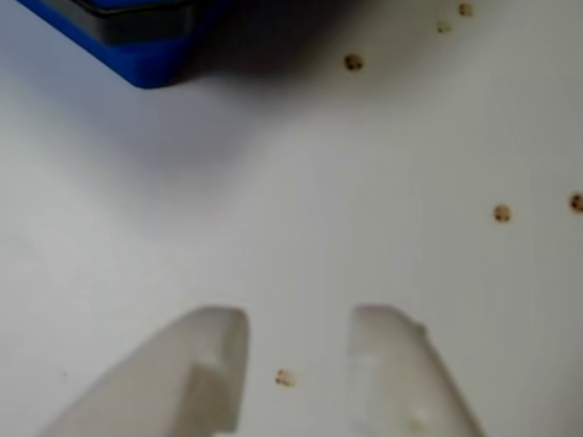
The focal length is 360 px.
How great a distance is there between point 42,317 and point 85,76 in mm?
146

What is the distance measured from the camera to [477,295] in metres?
0.214

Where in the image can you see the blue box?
[144,37]

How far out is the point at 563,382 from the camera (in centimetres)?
20.7

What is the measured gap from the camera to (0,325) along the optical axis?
186 mm

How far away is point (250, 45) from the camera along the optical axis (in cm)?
23.9

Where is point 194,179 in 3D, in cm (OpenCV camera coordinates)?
(-5.9, -2.3, 21.5)

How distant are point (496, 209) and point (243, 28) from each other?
20.1cm

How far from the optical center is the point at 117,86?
224 mm

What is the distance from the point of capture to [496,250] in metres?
0.222

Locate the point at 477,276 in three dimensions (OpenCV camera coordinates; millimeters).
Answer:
(113, 36, 217)

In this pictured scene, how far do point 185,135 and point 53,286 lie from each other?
114 mm

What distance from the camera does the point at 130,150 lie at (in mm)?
216

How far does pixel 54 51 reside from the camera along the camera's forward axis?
0.742 feet
